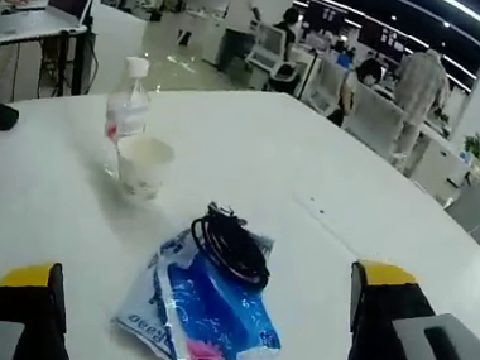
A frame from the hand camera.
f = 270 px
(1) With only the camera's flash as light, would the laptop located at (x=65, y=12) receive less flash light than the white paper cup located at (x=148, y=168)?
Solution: yes
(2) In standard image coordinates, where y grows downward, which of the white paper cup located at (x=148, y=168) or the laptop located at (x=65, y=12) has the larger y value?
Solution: the white paper cup
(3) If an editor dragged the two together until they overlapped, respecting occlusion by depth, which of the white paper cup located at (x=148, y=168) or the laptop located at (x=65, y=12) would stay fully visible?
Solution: the white paper cup
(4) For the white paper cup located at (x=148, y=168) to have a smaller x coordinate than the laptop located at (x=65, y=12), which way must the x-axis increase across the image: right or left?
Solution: left
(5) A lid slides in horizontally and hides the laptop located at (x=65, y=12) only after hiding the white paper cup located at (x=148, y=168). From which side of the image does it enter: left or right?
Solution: right
